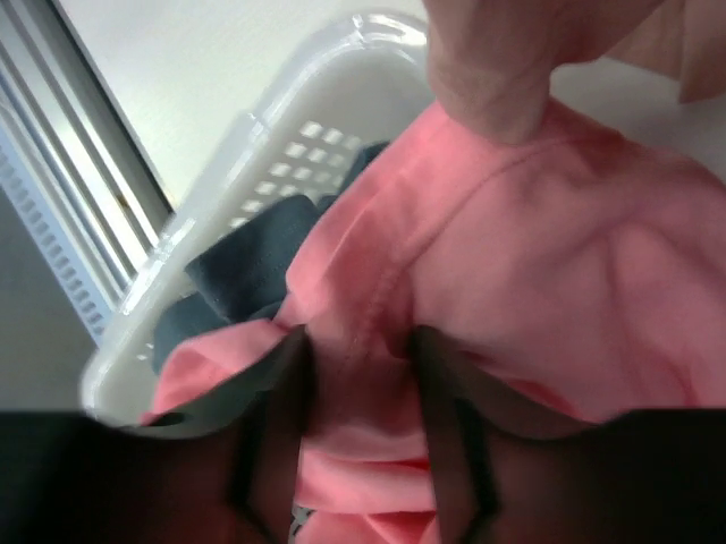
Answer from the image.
The surface at (591, 338) is at a depth of 12.0 centimetres.
The segment joining the surface at (377, 467) and the pink t-shirt at (545, 249) has a length of 8.4 centimetres.
From the surface at (115, 381) to the surface at (591, 338) it is 23.0 centimetres.
The pink t-shirt at (545, 249) appears at a camera distance of 11.7 centimetres.
The camera depth at the surface at (388, 228) is 12.5 centimetres.
Measured from the camera, the surface at (254, 493) is 7.3 centimetres away.
